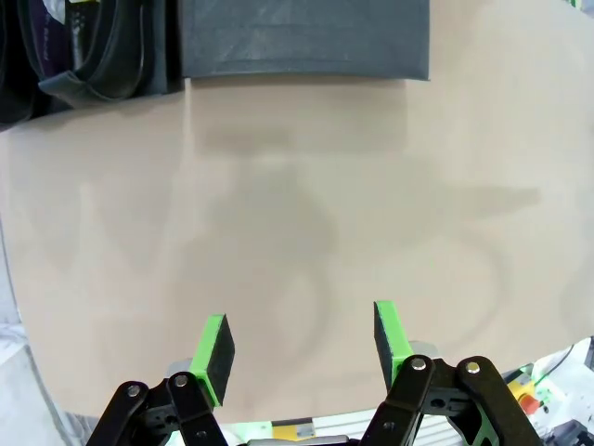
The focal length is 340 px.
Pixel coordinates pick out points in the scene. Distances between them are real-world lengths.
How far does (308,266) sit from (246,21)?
0.240m

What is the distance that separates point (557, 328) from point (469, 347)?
7.88 inches

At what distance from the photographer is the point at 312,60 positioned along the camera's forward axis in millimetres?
252

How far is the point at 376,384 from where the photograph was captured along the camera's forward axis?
1.268ft

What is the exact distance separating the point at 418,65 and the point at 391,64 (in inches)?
1.06

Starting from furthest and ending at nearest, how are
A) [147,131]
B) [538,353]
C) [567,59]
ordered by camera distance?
[538,353] > [567,59] > [147,131]

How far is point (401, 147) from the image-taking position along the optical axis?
13.32 inches

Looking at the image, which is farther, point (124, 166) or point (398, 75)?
point (124, 166)

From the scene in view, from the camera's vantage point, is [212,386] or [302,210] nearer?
[212,386]

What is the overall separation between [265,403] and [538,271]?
1.358 feet

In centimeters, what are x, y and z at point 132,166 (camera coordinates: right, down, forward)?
(-16.6, -6.1, 30.6)

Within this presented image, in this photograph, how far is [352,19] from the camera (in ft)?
0.790

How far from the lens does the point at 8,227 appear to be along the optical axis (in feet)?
0.962

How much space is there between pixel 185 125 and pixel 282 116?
0.096m

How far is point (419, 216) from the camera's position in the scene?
1.162 ft

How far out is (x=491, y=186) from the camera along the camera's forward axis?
36.1cm

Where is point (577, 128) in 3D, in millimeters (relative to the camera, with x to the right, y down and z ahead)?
(423, -150, 367)

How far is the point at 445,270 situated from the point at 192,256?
284mm

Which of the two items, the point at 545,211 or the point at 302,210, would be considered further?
the point at 545,211

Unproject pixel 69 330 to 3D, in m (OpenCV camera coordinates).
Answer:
(-0.274, 0.122, 0.324)

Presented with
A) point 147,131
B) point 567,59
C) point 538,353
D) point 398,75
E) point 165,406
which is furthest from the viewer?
point 538,353

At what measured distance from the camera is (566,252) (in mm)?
398

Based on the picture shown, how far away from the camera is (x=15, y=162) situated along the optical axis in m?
0.283
